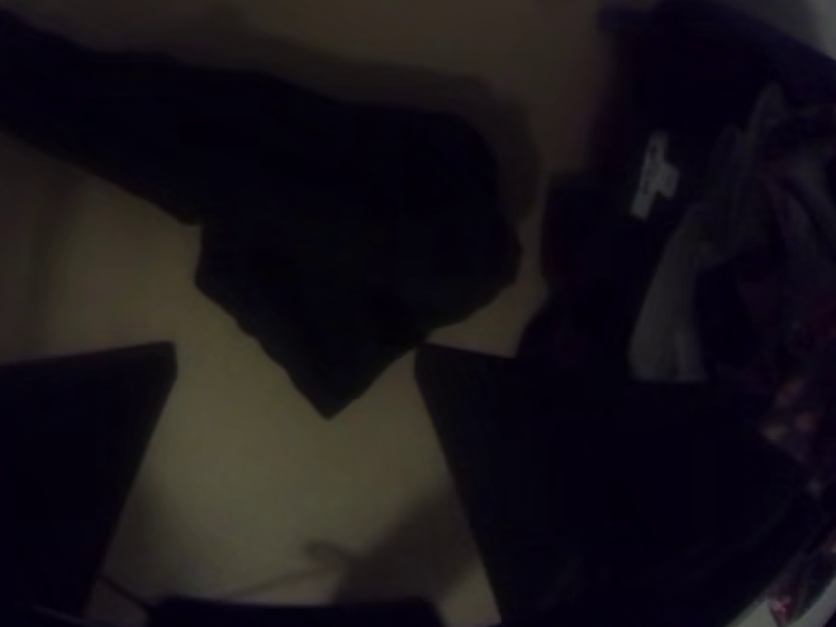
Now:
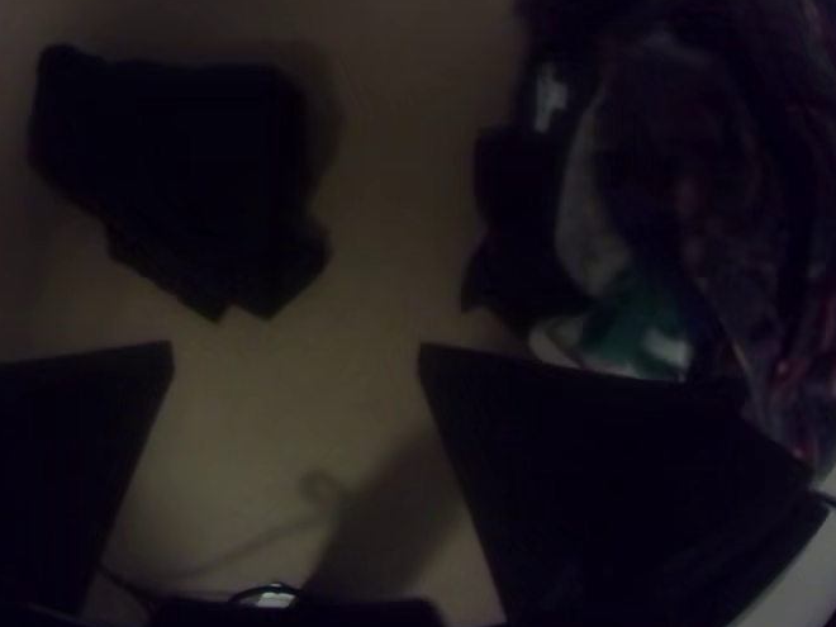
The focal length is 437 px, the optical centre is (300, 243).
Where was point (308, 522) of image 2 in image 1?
[323, 566]
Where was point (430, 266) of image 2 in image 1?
[479, 331]
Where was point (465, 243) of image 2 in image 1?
[521, 308]
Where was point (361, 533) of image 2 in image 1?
[375, 578]
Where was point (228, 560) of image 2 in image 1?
[240, 590]
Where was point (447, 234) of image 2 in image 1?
[503, 297]
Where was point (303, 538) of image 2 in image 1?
[317, 579]
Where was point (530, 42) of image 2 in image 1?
[613, 68]
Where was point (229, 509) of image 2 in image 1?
[244, 549]
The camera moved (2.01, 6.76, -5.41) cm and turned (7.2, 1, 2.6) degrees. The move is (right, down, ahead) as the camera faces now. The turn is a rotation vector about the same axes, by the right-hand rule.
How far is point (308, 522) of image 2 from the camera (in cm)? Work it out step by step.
In image 1: (323, 566)
Lens distortion: too large to triangulate
Estimated depth ~ 30.0 cm
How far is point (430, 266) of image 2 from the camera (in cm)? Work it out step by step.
In image 1: (479, 331)
Lens distortion: too large to triangulate
Estimated depth ~ 30.9 cm
